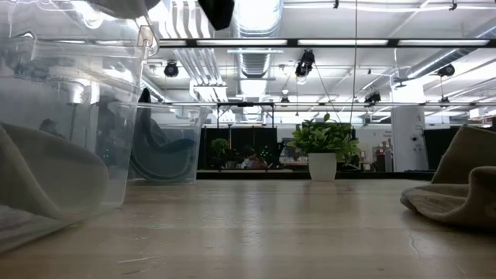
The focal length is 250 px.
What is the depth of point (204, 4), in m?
0.343
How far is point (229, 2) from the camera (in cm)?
31.1
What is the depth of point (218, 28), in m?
0.331
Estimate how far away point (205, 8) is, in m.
0.339
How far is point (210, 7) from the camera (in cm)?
33.7
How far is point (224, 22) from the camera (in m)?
0.326
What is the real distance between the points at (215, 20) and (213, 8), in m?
0.015
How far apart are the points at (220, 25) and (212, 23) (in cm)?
1.7
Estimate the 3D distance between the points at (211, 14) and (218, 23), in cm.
2.5
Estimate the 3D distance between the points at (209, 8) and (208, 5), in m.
0.008
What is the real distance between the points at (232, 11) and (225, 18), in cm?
1.2
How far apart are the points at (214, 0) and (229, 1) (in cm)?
2.4
